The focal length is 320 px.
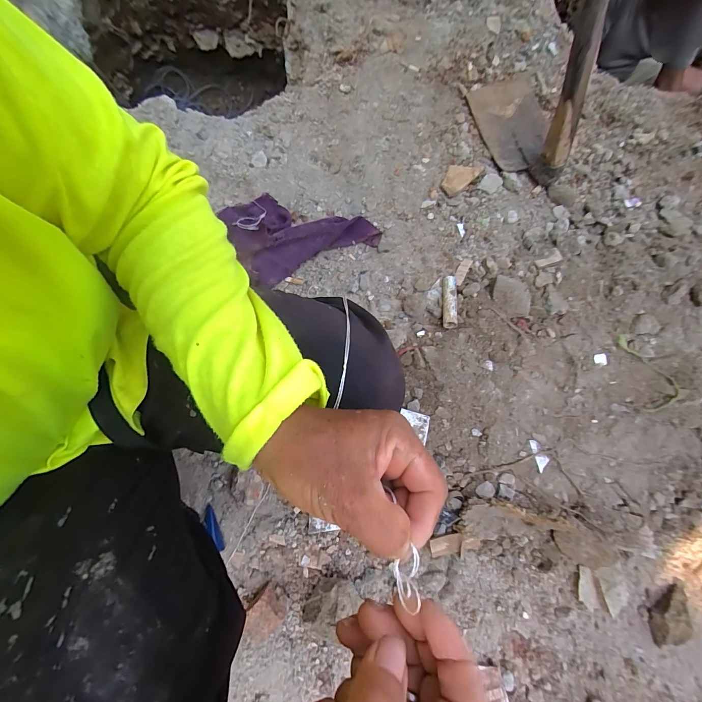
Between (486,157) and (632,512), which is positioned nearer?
(632,512)

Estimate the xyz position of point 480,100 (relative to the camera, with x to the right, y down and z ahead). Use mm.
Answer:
(284, -549, 703)

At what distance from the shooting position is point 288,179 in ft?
2.20

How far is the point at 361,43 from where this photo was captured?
2.352 feet

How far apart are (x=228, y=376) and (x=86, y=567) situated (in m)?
0.18

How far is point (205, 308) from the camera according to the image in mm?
207

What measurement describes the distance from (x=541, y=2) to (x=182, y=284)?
3.644 ft

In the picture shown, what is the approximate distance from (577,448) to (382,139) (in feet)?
2.38

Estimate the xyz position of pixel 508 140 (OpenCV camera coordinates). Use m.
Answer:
(0.342, -0.455, 0.695)

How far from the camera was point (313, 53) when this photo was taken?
28.92 inches

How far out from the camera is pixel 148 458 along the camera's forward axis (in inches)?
12.88

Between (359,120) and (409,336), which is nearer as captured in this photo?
(409,336)

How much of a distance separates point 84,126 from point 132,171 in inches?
1.13

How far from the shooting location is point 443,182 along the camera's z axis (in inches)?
26.88

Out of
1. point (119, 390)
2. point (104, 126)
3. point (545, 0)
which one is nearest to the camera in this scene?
point (104, 126)

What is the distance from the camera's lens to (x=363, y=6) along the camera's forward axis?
0.73 meters

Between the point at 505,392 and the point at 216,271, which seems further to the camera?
the point at 505,392

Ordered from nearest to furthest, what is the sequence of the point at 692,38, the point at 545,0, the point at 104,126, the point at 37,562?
1. the point at 104,126
2. the point at 37,562
3. the point at 545,0
4. the point at 692,38

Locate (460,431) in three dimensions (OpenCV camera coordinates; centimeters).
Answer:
(19.5, 14.4, 57.5)

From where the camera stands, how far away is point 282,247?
61.4 centimetres

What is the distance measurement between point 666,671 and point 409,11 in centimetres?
138.6

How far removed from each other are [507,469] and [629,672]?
371 millimetres

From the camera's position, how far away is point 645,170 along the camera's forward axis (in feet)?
2.29
